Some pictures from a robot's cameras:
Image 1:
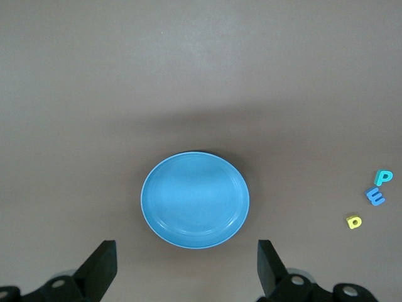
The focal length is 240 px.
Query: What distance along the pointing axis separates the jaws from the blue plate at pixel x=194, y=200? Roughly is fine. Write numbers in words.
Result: Twenty-nine centimetres.
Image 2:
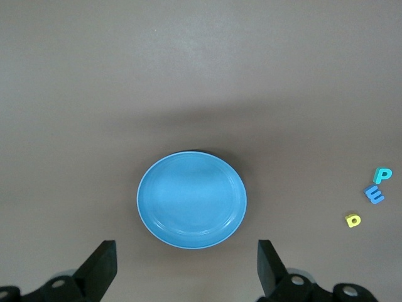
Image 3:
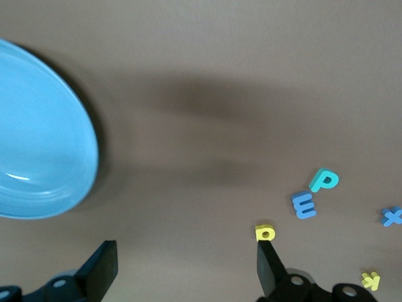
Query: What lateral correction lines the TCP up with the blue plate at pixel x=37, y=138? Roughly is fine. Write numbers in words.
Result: Left seventeen centimetres.
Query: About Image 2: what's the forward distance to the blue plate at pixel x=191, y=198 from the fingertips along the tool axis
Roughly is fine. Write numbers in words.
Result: Twenty-nine centimetres.
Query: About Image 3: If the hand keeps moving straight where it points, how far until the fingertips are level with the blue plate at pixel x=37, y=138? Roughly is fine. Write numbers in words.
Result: Eleven centimetres.
